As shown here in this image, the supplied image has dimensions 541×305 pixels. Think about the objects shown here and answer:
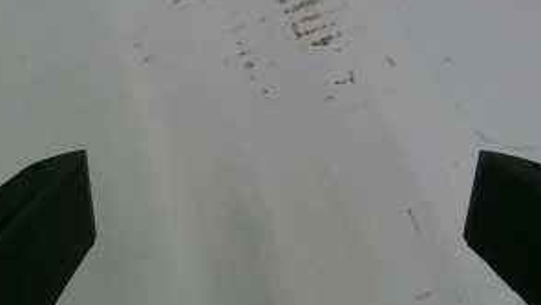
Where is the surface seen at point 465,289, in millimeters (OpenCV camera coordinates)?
(104, 73, 222)

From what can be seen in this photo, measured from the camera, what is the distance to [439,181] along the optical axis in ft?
0.80

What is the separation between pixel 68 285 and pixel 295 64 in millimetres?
190

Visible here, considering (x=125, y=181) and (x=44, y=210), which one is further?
(x=125, y=181)

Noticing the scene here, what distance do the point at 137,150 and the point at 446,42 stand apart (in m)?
0.22

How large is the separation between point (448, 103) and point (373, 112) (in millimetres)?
50

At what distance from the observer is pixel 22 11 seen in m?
0.27

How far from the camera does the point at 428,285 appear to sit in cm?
22.1

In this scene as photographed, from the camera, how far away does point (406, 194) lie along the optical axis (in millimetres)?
239

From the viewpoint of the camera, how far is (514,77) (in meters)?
0.27

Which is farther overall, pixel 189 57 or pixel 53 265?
pixel 189 57

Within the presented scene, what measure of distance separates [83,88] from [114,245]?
0.347ft

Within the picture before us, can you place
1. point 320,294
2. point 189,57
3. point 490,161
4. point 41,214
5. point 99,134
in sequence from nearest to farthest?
point 41,214, point 490,161, point 320,294, point 99,134, point 189,57

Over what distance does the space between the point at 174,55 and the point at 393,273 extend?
19.0 cm

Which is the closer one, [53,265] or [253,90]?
[53,265]

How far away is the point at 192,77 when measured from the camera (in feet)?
0.85

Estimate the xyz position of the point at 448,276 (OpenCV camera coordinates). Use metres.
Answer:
(0.096, 0.067, 0.224)

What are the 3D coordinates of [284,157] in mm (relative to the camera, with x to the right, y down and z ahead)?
(8, 3, 242)

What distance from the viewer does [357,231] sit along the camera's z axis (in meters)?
0.23

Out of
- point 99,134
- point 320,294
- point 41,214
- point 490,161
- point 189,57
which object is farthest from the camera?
point 189,57

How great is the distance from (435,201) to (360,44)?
114mm

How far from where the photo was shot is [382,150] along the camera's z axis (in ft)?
0.81

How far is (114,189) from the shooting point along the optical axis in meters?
0.23
